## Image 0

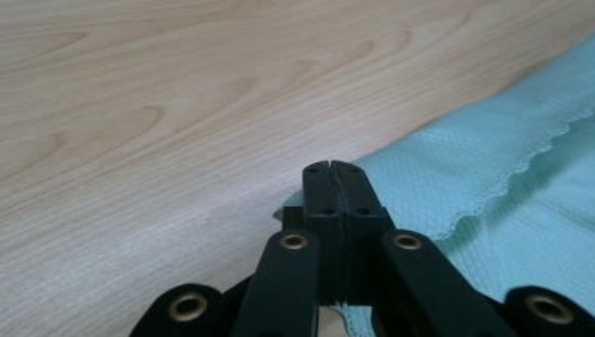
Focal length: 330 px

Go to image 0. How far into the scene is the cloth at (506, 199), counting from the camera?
~16.3 cm
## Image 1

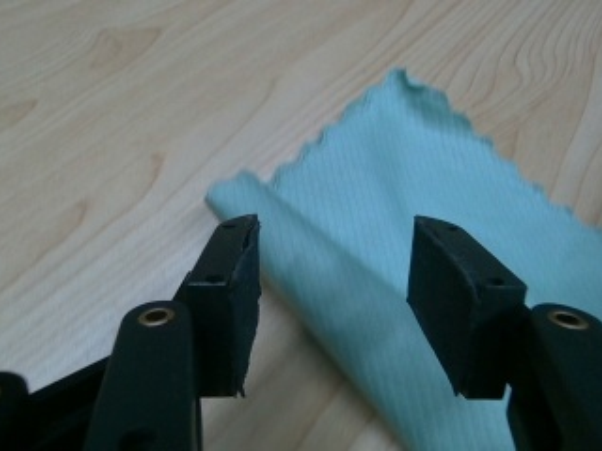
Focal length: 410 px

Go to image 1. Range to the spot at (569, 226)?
~16.0 cm
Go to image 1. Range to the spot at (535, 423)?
~6.3 cm
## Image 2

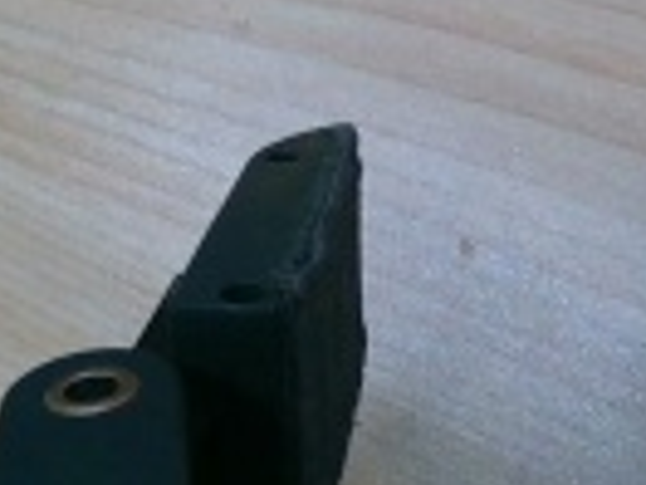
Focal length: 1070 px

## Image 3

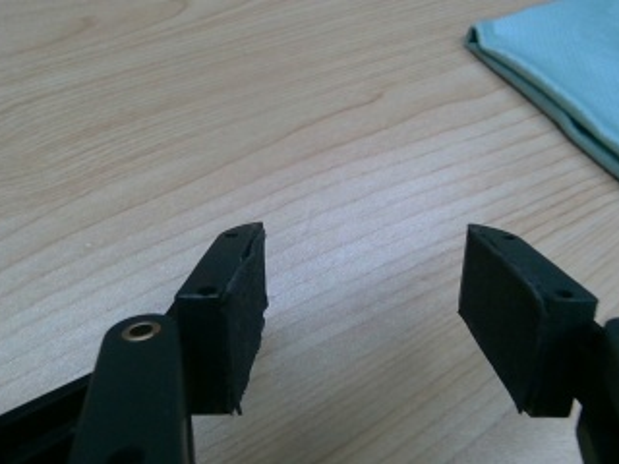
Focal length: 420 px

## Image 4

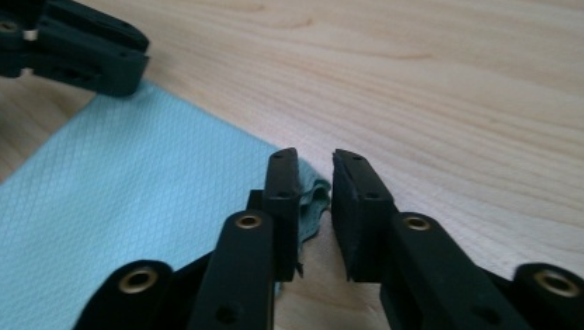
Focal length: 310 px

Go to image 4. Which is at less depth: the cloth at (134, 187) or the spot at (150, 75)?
the cloth at (134, 187)
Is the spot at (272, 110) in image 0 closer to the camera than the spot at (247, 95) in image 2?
no
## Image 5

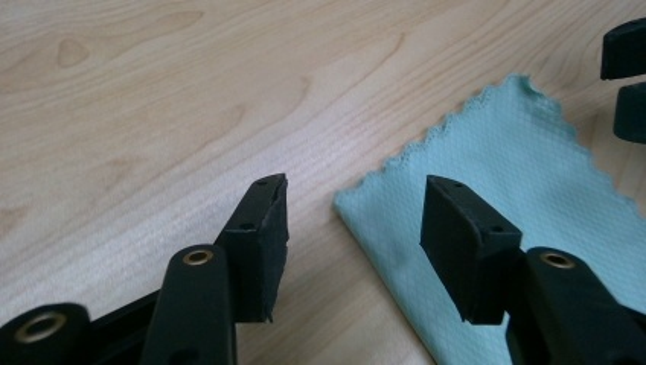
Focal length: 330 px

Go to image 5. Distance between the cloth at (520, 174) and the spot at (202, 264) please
~14.0 cm
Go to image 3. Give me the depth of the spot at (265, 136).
~15.6 cm
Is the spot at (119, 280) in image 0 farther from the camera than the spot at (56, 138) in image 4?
no
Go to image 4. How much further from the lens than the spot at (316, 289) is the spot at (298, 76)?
~4.7 cm
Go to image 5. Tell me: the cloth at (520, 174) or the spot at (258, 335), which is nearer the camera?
the spot at (258, 335)
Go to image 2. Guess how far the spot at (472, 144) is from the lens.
~13.2 cm
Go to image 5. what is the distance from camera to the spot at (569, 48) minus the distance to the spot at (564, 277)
~14.0 cm
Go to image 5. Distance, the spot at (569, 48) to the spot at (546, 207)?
~12.7 cm
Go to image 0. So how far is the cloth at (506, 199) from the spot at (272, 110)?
~12.5 cm
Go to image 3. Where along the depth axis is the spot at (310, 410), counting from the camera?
~10.7 cm
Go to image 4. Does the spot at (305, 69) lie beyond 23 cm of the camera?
no
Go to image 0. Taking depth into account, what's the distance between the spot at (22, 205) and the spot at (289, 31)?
~16.0 cm
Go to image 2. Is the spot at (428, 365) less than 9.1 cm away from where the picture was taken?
no
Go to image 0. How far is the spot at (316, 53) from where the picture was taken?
~19.6 cm
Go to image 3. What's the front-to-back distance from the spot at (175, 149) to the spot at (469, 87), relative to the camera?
~2.9 cm
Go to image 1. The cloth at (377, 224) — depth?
~15.0 cm
